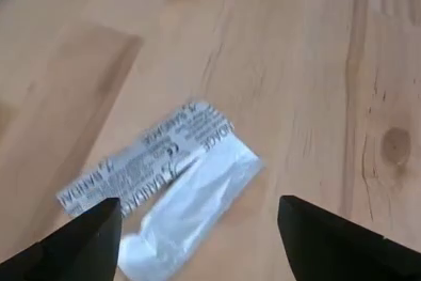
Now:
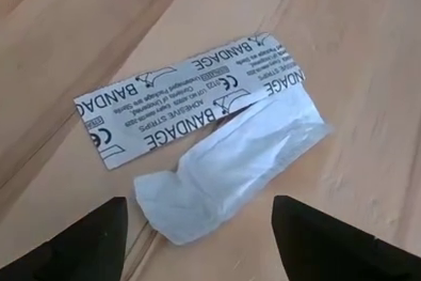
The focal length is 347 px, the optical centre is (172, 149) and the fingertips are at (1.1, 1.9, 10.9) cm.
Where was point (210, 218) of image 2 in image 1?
[174, 262]
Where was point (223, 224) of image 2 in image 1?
[185, 264]
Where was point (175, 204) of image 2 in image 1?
[144, 257]
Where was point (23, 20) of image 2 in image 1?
[9, 146]
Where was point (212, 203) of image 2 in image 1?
[174, 249]
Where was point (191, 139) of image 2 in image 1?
[150, 203]
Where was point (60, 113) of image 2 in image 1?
[47, 209]
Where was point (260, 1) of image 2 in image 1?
[187, 74]
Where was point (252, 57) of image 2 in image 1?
[187, 122]
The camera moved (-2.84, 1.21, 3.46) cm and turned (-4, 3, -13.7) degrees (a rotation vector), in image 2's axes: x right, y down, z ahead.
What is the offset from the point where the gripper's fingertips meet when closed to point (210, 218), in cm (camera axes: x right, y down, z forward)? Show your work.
In image 1: (174, 262)
Lens distortion: small
Corrected for the turn = (174, 262) rotated by (4, -3, 13.7) degrees = (133, 231)
Shift in x = 133 - 210 = -77 px
Pixels from centre = 133 - 172 = -39 px
Depth = (focal length * move right - pixels from centre * move ahead) / shift = (347 * (-2.84) - (-39) * 3.46) / (-77) = (-985.48 - (-134.94)) / (-77) = -850.54 / (-77) = 11.0 cm
Right of the camera = (x - centre x) * depth / focal length = (210 - 172) * 11.0 / 347 = 1.2 cm
Down from the camera = (y - centre y) * depth / focal length = (218 - 149) * 11.0 / 347 = 2.2 cm
Offset = (right, down, depth) - fingertips = (1.2, 2.2, 11.0) - (1.1, 1.9, 10.9) = (0.1, 0.3, 0.1) cm
Would the fingertips close on that exact spot? yes
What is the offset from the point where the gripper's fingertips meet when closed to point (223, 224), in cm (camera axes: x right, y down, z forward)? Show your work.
In image 1: (185, 264)
Lens distortion: small
Corrected for the turn = (185, 264) rotated by (4, -3, 13.7) degrees = (143, 236)
Shift in x = 143 - 223 = -80 px
Pixels from centre = 143 - 172 = -29 px
Depth = (focal length * move right - pixels from centre * move ahead) / shift = (347 * (-2.84) - (-29) * 3.46) / (-80) = (-985.48 - (-100.34)) / (-80) = -885.14 / (-80) = 11.1 cm
Right of the camera = (x - centre x) * depth / focal length = (223 - 172) * 11.1 / 347 = 1.6 cm
Down from the camera = (y - centre y) * depth / focal length = (224 - 149) * 11.1 / 347 = 2.4 cm
Offset = (right, down, depth) - fingertips = (1.6, 2.4, 11.1) - (1.1, 1.9, 10.9) = (0.5, 0.5, 0.2) cm
Would the fingertips close on that exact spot? yes
